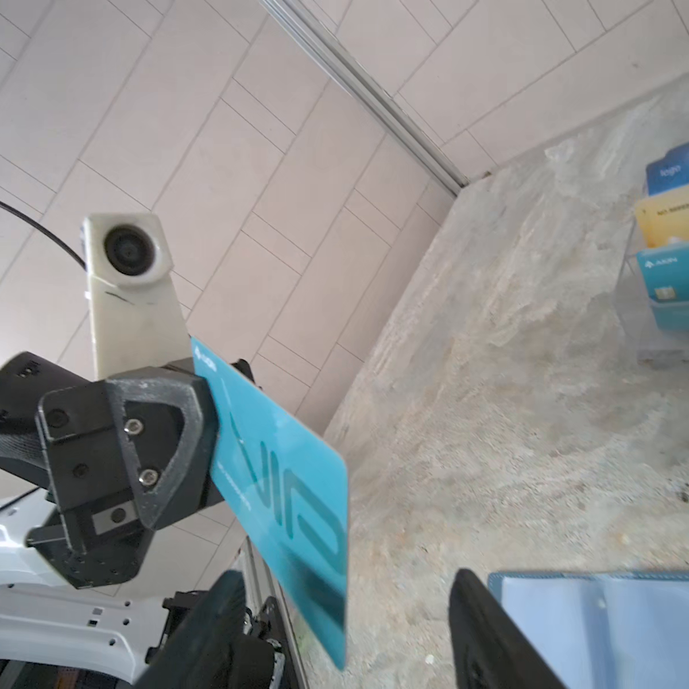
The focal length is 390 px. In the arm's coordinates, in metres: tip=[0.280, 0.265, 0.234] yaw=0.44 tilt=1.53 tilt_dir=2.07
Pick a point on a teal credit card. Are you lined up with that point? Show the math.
Teal credit card: pixel (277, 472)
Going straight down, the gripper lands at: (335, 593)
Error right in the picture ≈ 0.009 m (measured parallel to the ground, though from here the point appears left of the landing spot)
Error up in the picture ≈ 0.016 m
Picture right, in the arm's axes = (cos(yaw), sin(yaw)) = (cos(0.44), sin(0.44)) = (0.905, 0.426)
Picture up, in the arm's axes = (-sin(yaw), cos(yaw)) = (-0.426, 0.905)
Move = error right × picture right + error up × picture up = 0.009 × (0.905, 0.426) + 0.016 × (-0.426, 0.905) = (0.001, 0.018) m
Goal = tip + move = (0.280, 0.265) + (0.001, 0.018) = (0.281, 0.283) m
Distance to move = √(0.001² + 0.018²) = 0.018 m
Lined up (within 0.02 m)? 0.018 < 0.02, so yes
